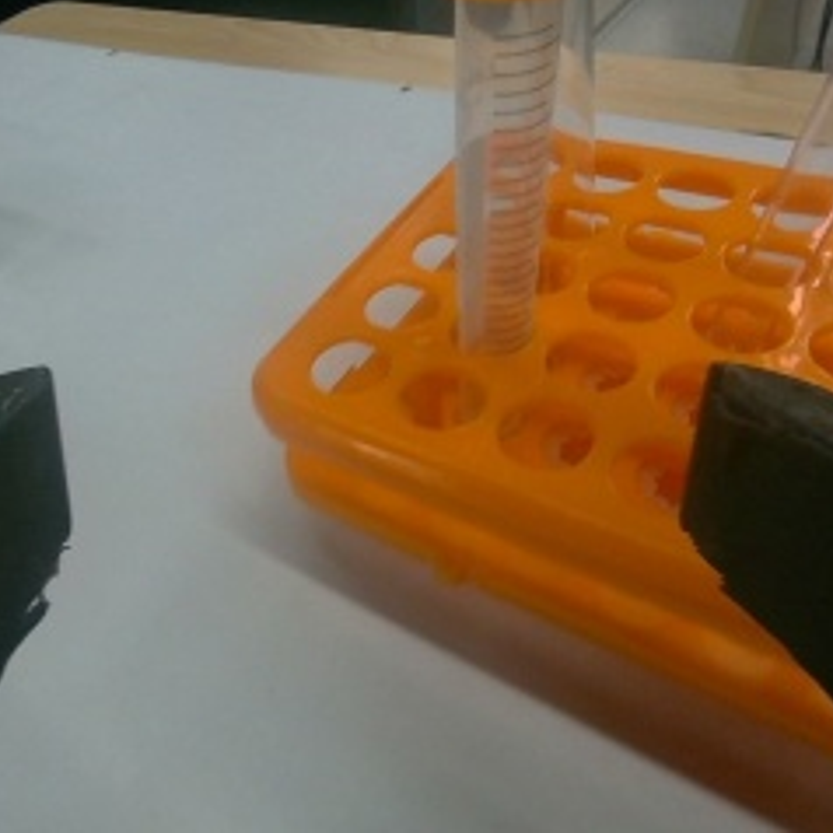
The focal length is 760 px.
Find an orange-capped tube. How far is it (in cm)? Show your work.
Location: (509, 187)
Edges: (456, 173), (547, 173)
Span in the image = 547 - 456 = 91 px
Actual span ≈ 1.6 cm
Depth = focal length × actual span / span in the image = 760 × 1.6 / 91 = 13.4 cm
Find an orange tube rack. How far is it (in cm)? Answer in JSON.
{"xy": [561, 481], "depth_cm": 13.8}
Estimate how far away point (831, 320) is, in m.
0.153
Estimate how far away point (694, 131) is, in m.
0.299
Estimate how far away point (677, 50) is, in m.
1.822
